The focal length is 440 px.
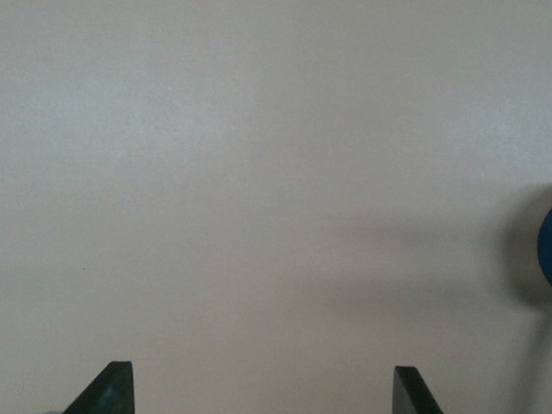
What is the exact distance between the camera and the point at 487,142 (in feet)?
1.819

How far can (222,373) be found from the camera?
1.930 feet

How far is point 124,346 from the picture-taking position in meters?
0.587

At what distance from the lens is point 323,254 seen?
57.1 cm

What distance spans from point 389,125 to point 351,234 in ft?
0.482

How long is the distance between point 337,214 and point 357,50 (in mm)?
205

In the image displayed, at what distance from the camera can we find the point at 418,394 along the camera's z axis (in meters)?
0.125

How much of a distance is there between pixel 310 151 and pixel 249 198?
97mm

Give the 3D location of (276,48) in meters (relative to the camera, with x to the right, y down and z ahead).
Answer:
(0.000, -0.195, 0.550)

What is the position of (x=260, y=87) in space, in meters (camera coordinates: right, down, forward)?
(-0.019, -0.149, 0.555)

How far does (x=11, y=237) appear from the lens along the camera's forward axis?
0.577m

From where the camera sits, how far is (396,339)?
57.9cm

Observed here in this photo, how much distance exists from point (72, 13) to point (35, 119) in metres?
0.138

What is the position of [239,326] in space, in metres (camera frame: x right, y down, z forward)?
(-0.048, 0.160, 0.582)

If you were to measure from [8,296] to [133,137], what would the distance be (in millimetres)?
270

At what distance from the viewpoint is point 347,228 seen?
56.8cm

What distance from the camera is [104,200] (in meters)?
0.571

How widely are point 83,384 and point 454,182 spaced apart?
0.562 m
